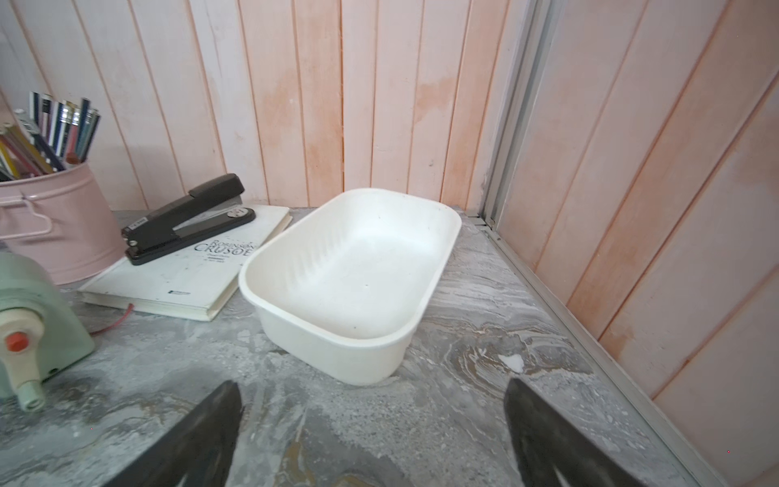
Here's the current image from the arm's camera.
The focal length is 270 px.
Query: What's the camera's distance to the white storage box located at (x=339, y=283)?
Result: 339 millimeters
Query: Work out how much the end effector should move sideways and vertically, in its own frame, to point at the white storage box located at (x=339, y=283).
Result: 47 millimeters left / 107 millimeters down
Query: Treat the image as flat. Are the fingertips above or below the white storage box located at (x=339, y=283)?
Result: below
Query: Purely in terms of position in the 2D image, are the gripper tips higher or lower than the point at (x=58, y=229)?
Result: lower
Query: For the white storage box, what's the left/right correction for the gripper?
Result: 47 millimeters left
